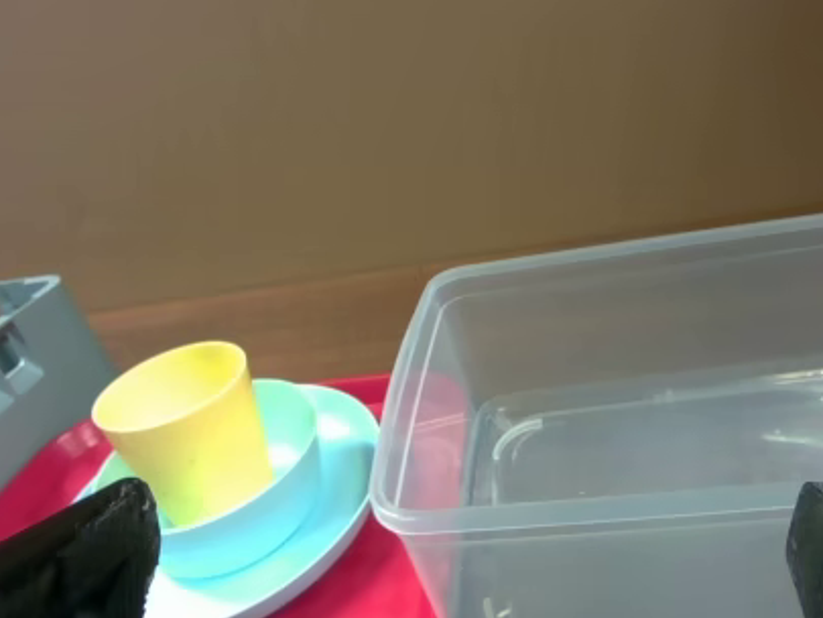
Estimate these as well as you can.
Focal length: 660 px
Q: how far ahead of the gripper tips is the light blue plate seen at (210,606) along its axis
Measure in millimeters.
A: Roughly 145 millimeters.
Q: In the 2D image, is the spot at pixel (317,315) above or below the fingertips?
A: The spot at pixel (317,315) appears above the fingertips in the 2D image.
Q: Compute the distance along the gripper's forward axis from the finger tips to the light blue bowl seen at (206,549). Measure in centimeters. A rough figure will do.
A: The light blue bowl seen at (206,549) is 16 centimeters ahead.
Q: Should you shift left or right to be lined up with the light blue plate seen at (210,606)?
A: Pretty sure it's left.
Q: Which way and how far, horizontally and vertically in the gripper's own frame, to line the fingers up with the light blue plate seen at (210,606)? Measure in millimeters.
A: The sideways and vertical offset from the gripper's axis to the light blue plate seen at (210,606) is 126 millimeters left and 204 millimeters down.
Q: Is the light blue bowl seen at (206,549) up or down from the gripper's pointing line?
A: For pointing at the light blue bowl seen at (206,549), the required vertical shift in the gripper frame is down.
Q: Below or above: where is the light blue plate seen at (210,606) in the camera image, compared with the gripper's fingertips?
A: In the camera image, the light blue plate seen at (210,606) is below the gripper's fingertips.
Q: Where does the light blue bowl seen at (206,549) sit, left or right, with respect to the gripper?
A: Looks like left.
